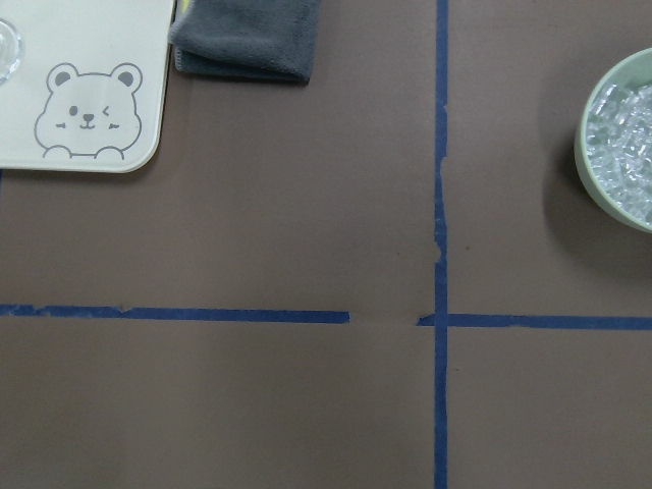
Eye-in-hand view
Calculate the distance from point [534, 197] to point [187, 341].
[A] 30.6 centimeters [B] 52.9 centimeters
[A] 30.6 centimeters
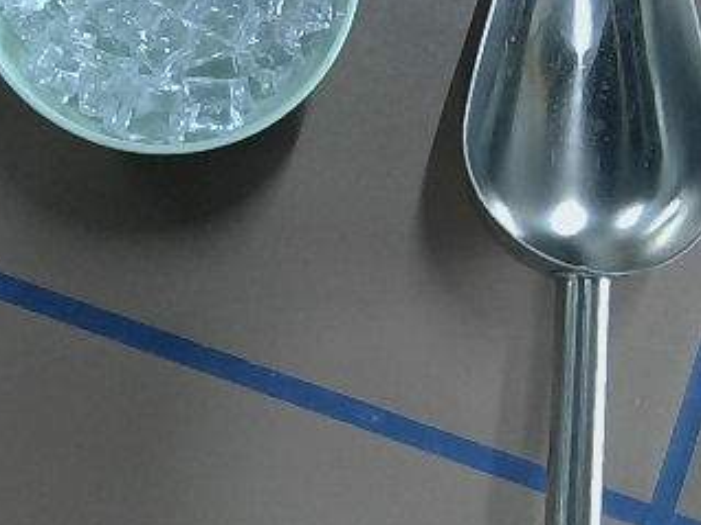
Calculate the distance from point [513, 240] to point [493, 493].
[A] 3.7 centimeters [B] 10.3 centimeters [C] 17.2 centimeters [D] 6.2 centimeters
[B] 10.3 centimeters
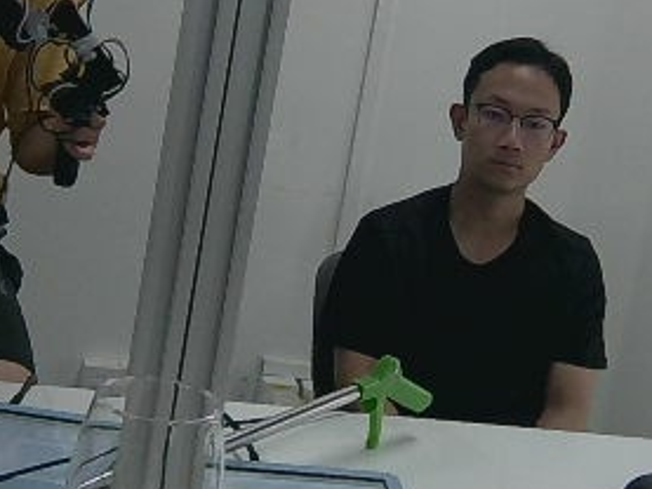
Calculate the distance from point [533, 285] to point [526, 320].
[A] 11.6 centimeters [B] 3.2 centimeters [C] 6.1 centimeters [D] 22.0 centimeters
[C] 6.1 centimeters
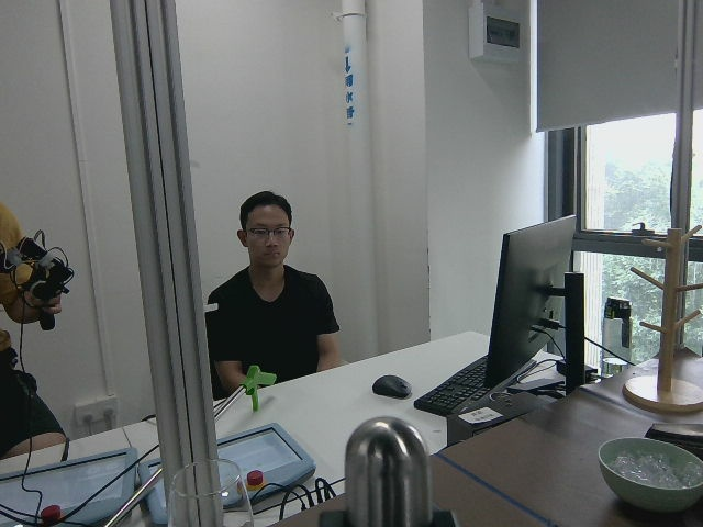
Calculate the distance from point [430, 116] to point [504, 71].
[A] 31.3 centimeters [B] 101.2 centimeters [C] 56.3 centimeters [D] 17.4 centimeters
[C] 56.3 centimeters
